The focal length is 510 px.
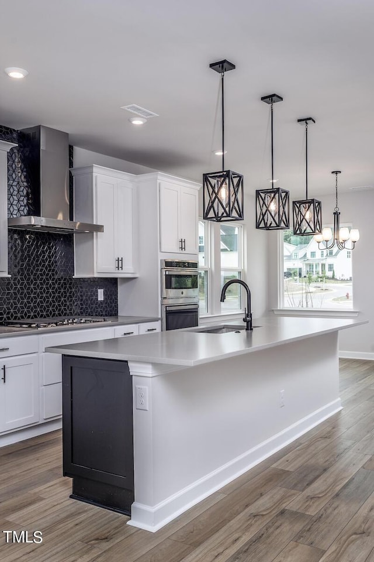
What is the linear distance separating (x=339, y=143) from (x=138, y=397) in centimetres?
376

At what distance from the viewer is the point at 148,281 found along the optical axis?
547cm

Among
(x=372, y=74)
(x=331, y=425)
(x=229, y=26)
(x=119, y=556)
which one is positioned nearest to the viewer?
(x=119, y=556)

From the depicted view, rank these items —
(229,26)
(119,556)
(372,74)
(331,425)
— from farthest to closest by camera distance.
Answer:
(331,425)
(372,74)
(229,26)
(119,556)

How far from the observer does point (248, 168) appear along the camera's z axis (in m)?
6.32

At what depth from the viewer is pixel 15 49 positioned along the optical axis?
9.93ft

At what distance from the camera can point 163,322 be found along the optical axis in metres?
5.39

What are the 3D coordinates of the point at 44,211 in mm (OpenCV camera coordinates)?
(-1280, -626, 4543)

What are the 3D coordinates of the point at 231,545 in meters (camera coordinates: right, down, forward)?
(0.21, 1.24, 2.38)

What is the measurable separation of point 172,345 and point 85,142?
2993 mm

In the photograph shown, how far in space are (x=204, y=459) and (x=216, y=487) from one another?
20 centimetres

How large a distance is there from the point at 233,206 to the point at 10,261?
7.40 feet

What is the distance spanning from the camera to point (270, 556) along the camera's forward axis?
229cm

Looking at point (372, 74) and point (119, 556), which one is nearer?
point (119, 556)

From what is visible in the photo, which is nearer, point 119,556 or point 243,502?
point 119,556

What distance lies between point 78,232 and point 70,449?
2521 millimetres

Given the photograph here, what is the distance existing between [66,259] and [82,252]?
18 cm

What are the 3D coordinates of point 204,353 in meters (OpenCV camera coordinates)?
(0.08, 0.35, 2.49)

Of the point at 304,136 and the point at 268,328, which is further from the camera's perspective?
the point at 304,136

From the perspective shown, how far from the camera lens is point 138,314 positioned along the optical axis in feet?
18.3

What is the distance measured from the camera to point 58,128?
4598 mm

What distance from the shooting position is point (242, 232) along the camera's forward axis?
817 centimetres

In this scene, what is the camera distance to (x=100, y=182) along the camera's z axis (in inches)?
199
